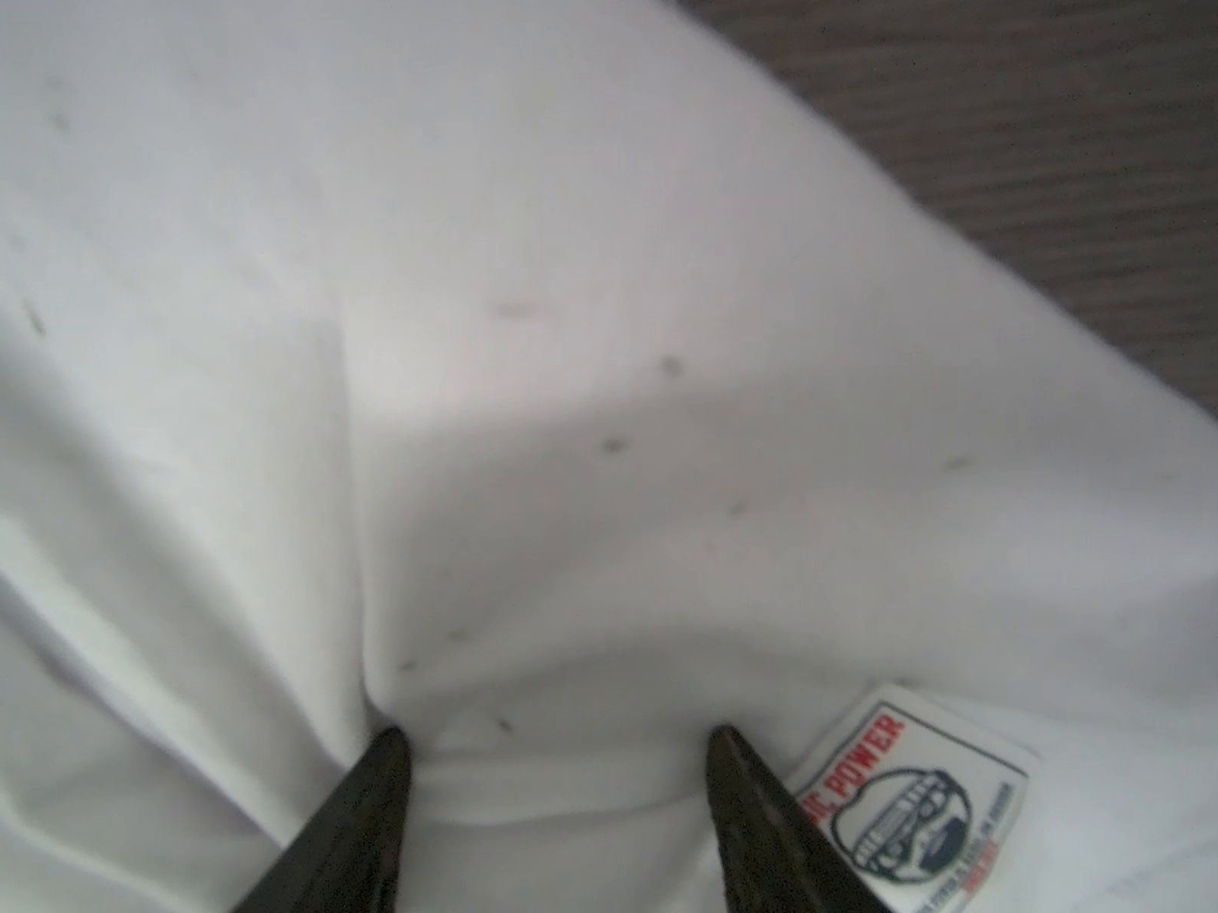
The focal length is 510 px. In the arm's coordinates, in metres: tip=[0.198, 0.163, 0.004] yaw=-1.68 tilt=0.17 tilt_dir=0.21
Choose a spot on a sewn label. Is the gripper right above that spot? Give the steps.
Sewn label: pixel (913, 799)
Going straight down, the gripper lands at: (579, 750)
Gap right in the image ~ 0.060 m
Gap up in the image ~ -0.005 m
Image right, in the arm's axes = (cos(yaw), sin(yaw)) = (cos(-1.68), sin(-1.68)) = (-0.109, -0.994)
Image up, in the arm's axes = (-sin(yaw), cos(yaw)) = (0.994, -0.109)
Move = gap right * image right + gap up * image up = 0.060 * (-0.109, -0.994) + (-0.005) * (0.994, -0.109) = (-0.012, -0.059) m
Target = tip + move = (0.198, 0.163) + (-0.012, -0.059) = (0.186, 0.104) m
Distance to move = sqrt((-0.012)**2 + (-0.059)**2) = 0.060 m
Lined up (within 0.02 m)? 0.060 >= 0.02, so no
